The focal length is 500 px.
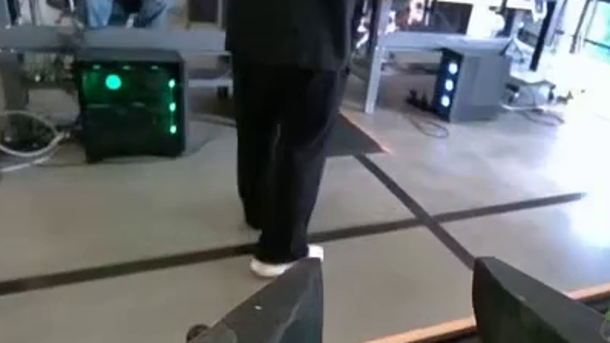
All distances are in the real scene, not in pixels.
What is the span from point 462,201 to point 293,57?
1.424 metres

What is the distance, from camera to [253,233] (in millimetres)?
2092

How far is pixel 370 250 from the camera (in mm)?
2008

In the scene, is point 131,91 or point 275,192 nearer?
point 275,192

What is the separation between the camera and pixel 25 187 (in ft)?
7.436

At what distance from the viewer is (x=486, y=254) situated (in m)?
2.051

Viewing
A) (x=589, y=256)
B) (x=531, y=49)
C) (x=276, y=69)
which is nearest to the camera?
(x=276, y=69)

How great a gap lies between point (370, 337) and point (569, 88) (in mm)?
3718

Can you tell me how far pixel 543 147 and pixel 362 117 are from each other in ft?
4.121

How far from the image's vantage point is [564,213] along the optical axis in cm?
244.9

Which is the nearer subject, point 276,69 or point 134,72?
point 276,69

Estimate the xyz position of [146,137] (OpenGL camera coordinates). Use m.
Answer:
(-0.792, 0.170, -2.605)

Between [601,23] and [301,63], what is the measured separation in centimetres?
453.4

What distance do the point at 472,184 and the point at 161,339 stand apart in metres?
1.812

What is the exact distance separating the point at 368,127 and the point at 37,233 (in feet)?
6.593

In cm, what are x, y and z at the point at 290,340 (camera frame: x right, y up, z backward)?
(-0.2, -2.5, -7.3)

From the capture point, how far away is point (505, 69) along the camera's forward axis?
3.508m

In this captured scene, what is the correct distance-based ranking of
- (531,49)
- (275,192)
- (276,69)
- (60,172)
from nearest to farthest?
(276,69) → (275,192) → (60,172) → (531,49)

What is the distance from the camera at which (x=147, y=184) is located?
7.810 ft

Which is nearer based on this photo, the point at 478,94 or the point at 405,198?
the point at 405,198

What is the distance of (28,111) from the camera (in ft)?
8.689

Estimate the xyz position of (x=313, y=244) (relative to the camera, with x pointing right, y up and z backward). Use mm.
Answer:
(39, -299, -2024)

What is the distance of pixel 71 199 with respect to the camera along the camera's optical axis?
86.76 inches
